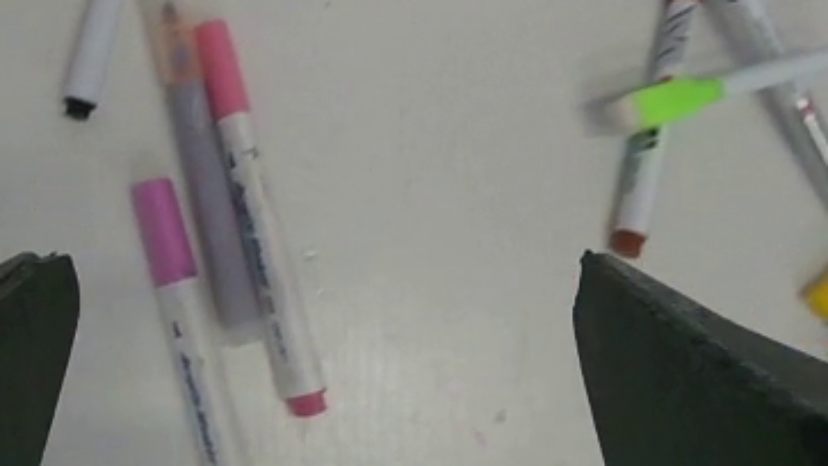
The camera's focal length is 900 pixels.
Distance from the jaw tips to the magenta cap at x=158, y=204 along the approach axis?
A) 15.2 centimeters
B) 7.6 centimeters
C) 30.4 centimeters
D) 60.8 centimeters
B
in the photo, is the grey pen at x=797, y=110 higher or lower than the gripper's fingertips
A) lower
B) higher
B
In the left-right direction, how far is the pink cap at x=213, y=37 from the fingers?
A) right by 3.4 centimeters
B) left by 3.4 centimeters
B
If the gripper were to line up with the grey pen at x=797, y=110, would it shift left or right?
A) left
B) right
B
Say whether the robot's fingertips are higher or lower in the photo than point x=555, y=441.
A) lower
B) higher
B
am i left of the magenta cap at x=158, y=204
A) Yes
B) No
B
